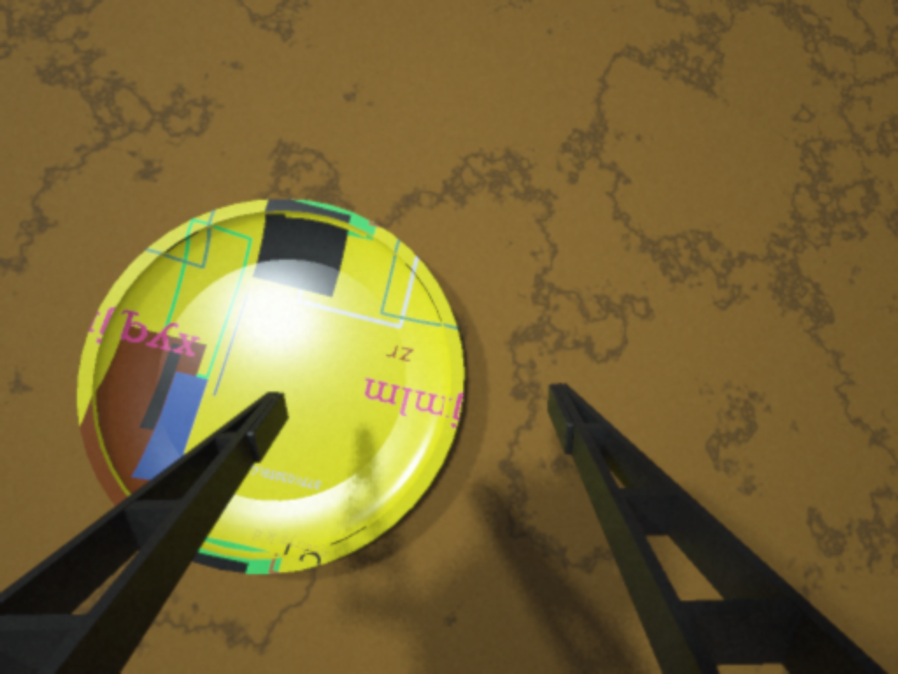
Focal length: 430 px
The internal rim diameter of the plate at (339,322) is 12 centimetres.
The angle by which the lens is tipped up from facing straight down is 10 degrees.
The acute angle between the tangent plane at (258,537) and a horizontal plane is 23 degrees.
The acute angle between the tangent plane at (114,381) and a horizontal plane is 25 degrees.
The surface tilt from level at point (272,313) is 0 degrees.
